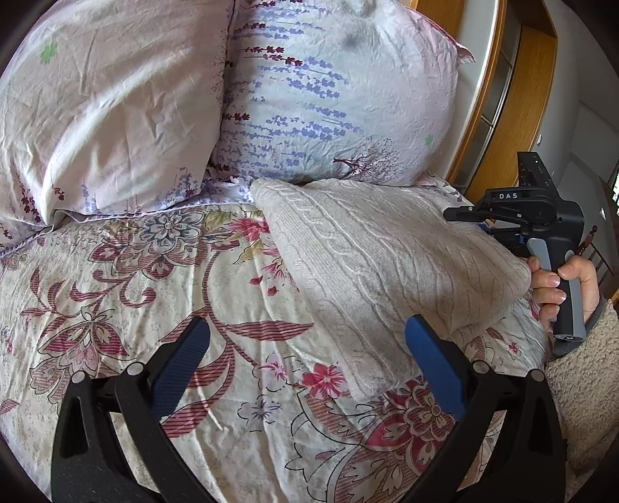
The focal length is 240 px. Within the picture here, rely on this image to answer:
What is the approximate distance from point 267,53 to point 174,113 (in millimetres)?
125

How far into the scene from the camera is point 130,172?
6.54 inches

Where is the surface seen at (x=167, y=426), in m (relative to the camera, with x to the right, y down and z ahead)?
(-0.077, 0.095, 0.086)

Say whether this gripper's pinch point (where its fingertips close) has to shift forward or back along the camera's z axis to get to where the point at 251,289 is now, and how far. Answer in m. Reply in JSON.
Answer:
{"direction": "forward", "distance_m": 0.050}

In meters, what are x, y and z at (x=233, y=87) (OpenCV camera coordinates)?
(-0.087, -0.192, 0.218)

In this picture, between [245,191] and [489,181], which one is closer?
[245,191]

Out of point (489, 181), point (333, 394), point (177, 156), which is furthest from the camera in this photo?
point (489, 181)

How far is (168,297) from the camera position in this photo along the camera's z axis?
0.156m

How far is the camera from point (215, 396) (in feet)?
0.364

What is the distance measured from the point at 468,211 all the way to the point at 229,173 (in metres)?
0.290

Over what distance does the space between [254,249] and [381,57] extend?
0.287m

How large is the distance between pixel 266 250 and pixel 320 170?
151 mm

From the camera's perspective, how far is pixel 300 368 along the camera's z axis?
5.54 inches

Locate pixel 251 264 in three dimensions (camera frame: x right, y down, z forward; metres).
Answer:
(-0.049, 0.011, 0.201)

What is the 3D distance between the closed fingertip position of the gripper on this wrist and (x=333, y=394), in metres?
0.057

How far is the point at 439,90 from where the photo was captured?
26.9 centimetres

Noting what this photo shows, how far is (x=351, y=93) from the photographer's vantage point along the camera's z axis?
237 millimetres

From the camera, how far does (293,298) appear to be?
18.3 cm

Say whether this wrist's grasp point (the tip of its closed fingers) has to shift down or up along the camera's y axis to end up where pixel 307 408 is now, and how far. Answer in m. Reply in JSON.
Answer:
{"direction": "down", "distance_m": 0.059}

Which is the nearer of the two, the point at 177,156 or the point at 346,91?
the point at 177,156

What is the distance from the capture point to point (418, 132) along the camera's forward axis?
303mm

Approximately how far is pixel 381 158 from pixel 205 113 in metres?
0.252

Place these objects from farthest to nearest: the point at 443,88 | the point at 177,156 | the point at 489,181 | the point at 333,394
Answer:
the point at 489,181 → the point at 443,88 → the point at 177,156 → the point at 333,394

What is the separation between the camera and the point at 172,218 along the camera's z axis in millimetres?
218

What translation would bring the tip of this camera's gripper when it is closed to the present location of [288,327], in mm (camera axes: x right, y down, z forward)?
(-14, 19, 32)

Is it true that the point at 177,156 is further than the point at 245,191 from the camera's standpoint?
No

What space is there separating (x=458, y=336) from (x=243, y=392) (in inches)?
6.69
